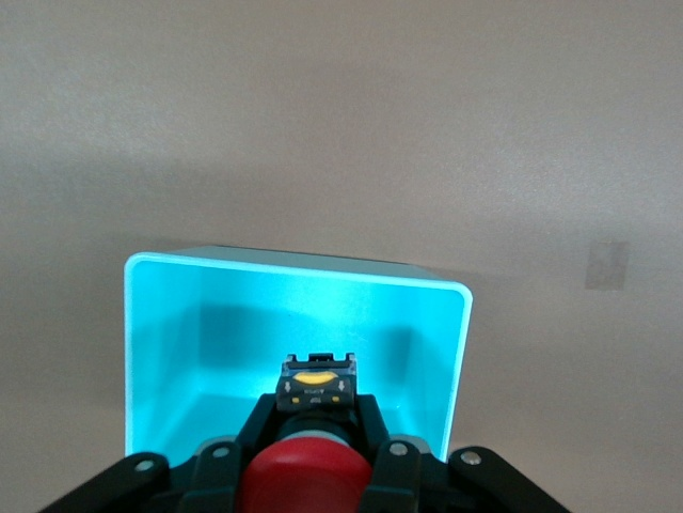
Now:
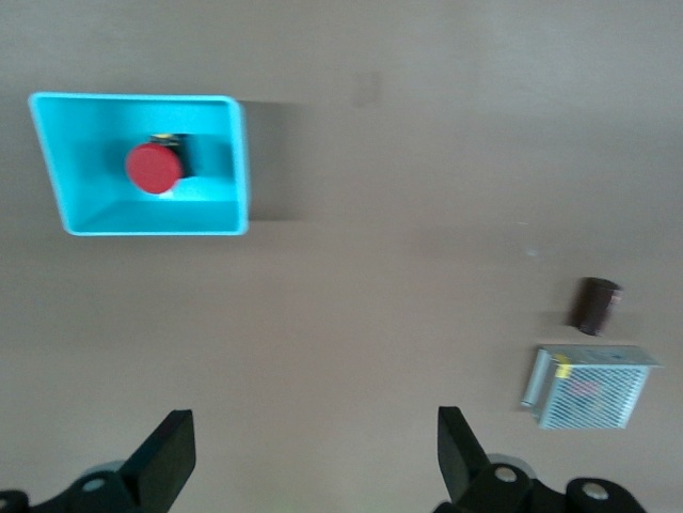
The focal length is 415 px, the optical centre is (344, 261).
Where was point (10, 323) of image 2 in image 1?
out of view
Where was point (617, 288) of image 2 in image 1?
out of view
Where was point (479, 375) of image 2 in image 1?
out of view
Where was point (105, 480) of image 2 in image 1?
on the gripper
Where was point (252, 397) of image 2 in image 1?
out of view
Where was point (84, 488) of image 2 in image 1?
on the gripper
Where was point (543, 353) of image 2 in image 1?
out of view
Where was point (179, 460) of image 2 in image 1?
on the gripper
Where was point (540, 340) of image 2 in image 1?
out of view
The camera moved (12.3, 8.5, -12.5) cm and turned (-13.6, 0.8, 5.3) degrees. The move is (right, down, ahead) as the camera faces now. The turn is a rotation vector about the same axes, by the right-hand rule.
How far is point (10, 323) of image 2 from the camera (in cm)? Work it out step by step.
In image 1: out of view, so can't triangulate
Depth ≈ 45.0 cm
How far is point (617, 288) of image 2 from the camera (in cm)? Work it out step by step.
In image 1: out of view, so can't triangulate
Depth ≈ 45.7 cm
